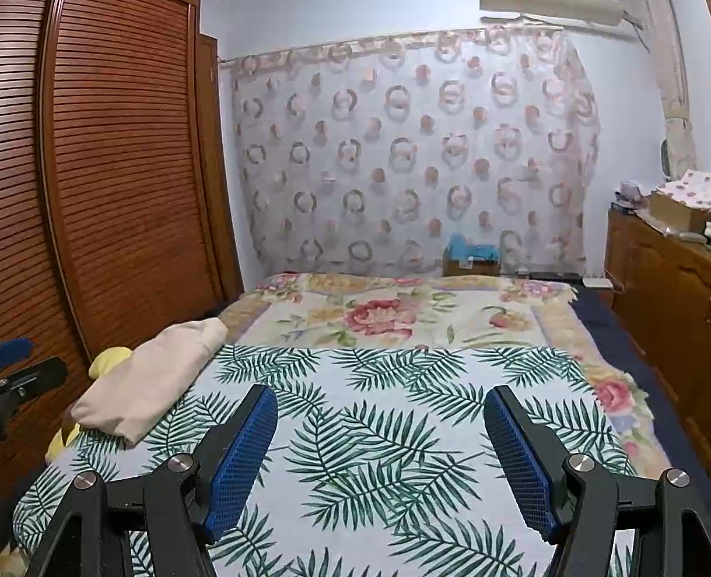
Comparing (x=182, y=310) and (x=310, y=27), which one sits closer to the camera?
(x=182, y=310)

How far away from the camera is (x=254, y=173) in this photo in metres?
2.23

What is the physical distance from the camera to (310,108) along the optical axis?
200.0cm

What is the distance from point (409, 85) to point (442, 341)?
5.006 ft

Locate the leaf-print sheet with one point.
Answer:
[384,453]

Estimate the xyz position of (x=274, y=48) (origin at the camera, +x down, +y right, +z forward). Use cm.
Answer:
(-154.3, -54.9, 191.1)

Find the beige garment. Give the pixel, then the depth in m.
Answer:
[150, 383], 0.426 m

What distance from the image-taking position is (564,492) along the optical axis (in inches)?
2.45

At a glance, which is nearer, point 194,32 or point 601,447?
point 601,447

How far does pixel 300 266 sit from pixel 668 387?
2178mm

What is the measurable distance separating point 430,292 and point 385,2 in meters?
1.75

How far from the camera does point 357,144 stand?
6.581 ft

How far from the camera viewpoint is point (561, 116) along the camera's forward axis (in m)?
1.63

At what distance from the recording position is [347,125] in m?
1.98

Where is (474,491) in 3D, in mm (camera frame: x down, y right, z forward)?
(185, 106, 279)

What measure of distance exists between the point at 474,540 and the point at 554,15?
2.36 m

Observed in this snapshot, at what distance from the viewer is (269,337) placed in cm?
111.6

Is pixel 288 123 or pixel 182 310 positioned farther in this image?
pixel 288 123

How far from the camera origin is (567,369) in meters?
0.41
